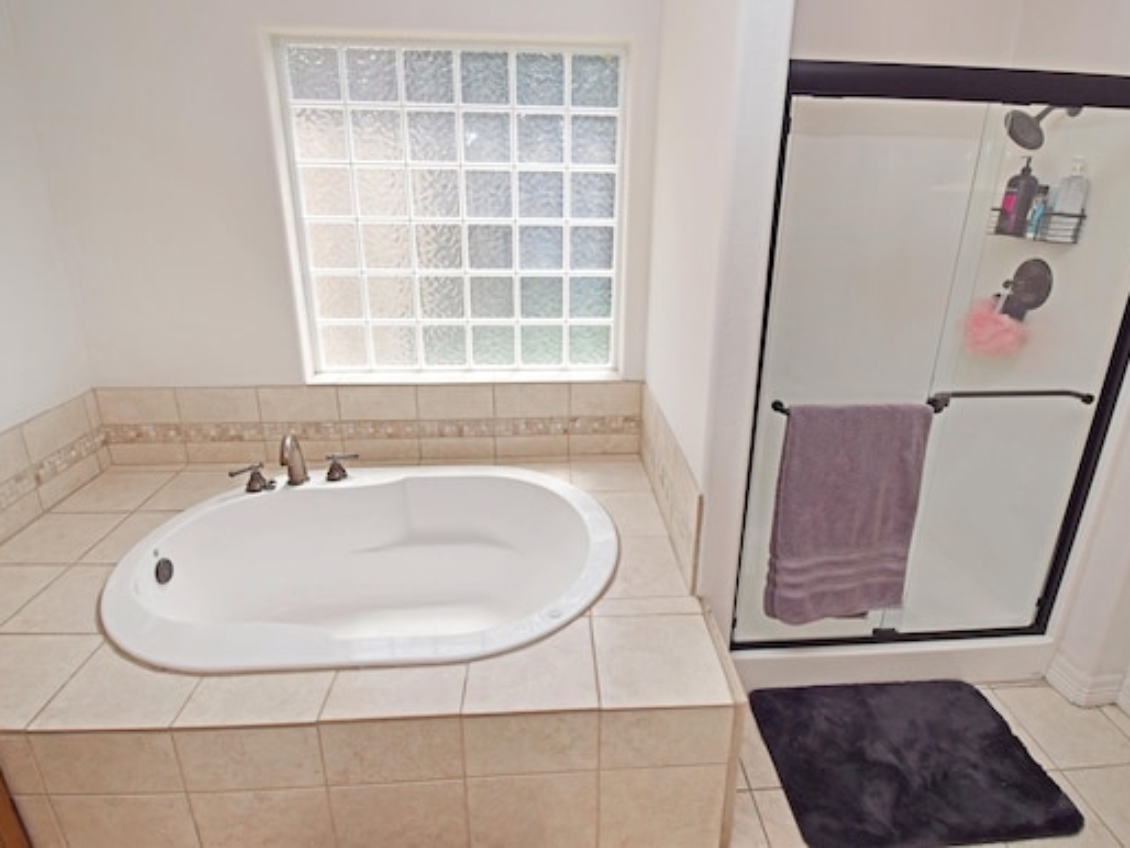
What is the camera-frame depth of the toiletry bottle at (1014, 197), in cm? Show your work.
Opposite edges: (1031, 157), (1007, 235)
Physical span across the view ≈ 24.1 cm
Span in the image = √((1031 − 1007)² + (235 − 157)²) = 82 px
Focal length ≈ 590 px
Depth = focal length × physical span / span in the image = 590 × 24.1 / 82 = 173.4 cm
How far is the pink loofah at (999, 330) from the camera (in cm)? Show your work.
Opposite edges: (964, 329), (1026, 329)
Physical span across the view ≈ 18.8 cm
Span in the image = 1026 − 964 = 62 px
Depth = focal length × physical span / span in the image = 590 × 18.8 / 62 = 178.9 cm
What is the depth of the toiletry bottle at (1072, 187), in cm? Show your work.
Opposite edges: (1077, 158), (1068, 216)
Physical span across the view ≈ 16.5 cm
Span in the image = √((1077 − 1068)² + (216 − 158)²) = 59 px
Depth = focal length × physical span / span in the image = 590 × 16.5 / 59 = 165.0 cm
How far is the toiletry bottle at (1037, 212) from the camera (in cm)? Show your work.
Opposite edges: (1044, 184), (1035, 240)
Physical span across the view ≈ 16.3 cm
Span in the image = √((1044 − 1035)² + (240 − 184)²) = 57 px
Depth = focal length × physical span / span in the image = 590 × 16.3 / 57 = 168.7 cm
